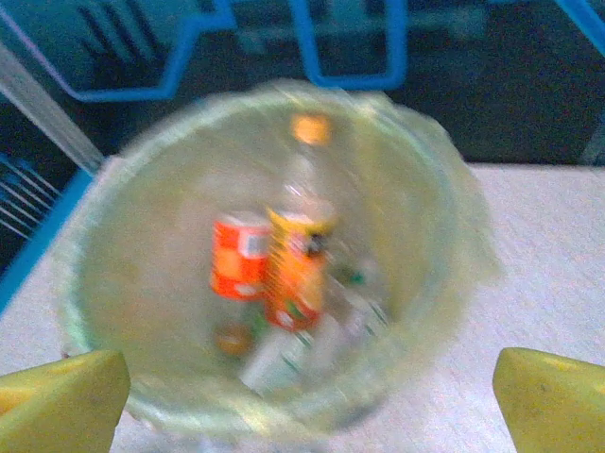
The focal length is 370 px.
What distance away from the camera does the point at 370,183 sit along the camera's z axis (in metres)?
0.33

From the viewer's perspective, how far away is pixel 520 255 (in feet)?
1.58

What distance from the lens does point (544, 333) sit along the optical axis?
0.42m

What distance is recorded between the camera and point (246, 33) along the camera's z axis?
1.627ft

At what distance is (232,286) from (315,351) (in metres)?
0.11

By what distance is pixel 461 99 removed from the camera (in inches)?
19.59

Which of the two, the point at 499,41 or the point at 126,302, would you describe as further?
the point at 499,41

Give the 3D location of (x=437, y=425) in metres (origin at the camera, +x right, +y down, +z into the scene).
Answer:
(0.144, 0.211, 0.396)

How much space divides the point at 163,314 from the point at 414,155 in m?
0.25

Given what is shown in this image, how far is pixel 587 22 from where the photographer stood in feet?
1.28

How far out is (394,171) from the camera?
11.33 inches

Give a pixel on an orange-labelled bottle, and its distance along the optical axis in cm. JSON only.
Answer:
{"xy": [295, 269], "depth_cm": 34.1}

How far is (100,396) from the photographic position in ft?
0.27

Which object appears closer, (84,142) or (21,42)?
(21,42)

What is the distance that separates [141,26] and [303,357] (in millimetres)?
506

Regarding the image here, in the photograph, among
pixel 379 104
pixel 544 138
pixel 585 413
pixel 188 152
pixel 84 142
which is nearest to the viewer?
pixel 585 413

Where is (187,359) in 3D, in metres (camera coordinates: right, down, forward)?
(-0.105, 0.116, 0.332)

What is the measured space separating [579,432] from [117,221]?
311mm
